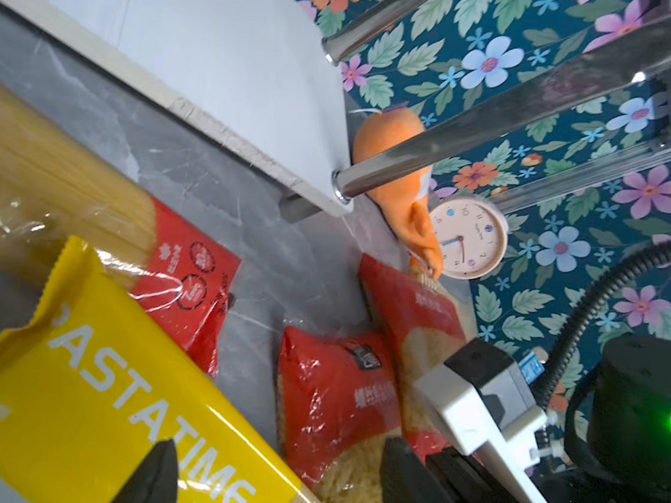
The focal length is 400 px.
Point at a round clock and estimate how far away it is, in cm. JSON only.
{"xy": [471, 228], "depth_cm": 61.6}
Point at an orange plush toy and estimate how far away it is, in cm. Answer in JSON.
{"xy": [391, 126], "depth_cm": 48.1}
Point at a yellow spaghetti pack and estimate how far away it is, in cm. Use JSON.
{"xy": [82, 386], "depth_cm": 16.6}
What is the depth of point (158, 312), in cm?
23.0
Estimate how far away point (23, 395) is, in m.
0.160
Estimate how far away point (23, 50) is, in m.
0.240
